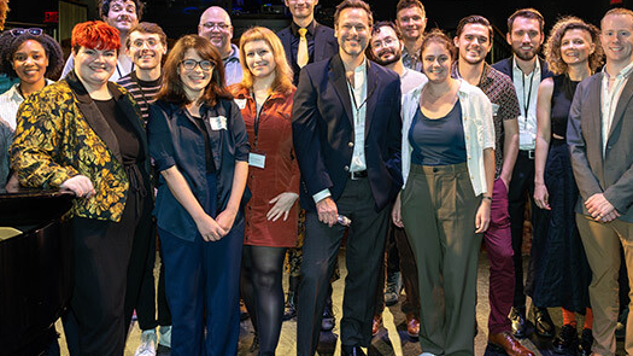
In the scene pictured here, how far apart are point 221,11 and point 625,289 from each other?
314cm

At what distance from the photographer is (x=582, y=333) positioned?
3.69 m

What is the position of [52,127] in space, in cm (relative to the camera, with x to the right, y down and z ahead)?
(-113, -22, 266)

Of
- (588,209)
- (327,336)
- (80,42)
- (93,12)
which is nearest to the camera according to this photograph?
(80,42)

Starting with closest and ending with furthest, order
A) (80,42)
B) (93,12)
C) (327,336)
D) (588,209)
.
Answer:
(80,42), (588,209), (327,336), (93,12)

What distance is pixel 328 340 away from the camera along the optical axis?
3949mm

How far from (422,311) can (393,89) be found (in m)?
1.26

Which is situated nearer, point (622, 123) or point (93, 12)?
point (622, 123)

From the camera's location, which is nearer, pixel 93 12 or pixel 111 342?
pixel 111 342

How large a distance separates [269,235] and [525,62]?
6.64 feet

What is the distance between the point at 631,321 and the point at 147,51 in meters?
3.05

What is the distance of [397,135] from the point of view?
10.9ft

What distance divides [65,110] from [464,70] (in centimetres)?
229

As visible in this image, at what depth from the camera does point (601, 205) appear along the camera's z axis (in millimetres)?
3165

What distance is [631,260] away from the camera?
318 centimetres

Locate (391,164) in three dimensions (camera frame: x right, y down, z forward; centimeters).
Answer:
(40, -7, 328)

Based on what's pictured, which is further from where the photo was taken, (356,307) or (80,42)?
(356,307)

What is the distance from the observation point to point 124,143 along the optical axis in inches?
113

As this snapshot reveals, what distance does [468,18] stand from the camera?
3716 mm

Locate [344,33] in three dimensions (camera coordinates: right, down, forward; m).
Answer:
(0.15, -0.77, 3.21)

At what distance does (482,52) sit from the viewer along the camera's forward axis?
366cm

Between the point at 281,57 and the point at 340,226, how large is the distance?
953mm

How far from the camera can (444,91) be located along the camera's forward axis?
3300 mm
